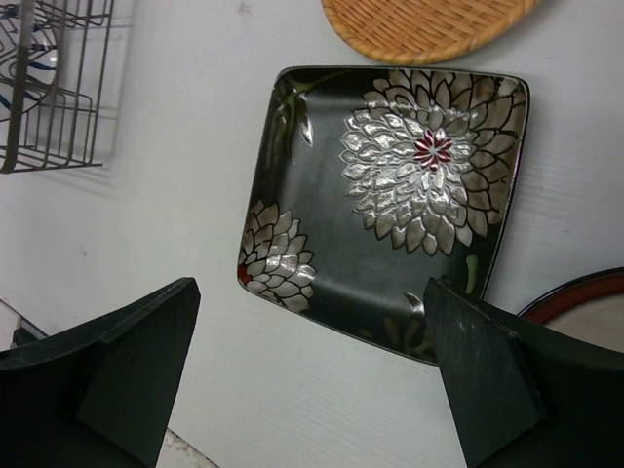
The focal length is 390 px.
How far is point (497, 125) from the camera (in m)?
0.24
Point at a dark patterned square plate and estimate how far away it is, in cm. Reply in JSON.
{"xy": [390, 205], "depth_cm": 28.7}
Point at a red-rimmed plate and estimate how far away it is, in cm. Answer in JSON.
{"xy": [585, 292], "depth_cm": 21.7}
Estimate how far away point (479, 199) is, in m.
0.24
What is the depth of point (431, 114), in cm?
26.4
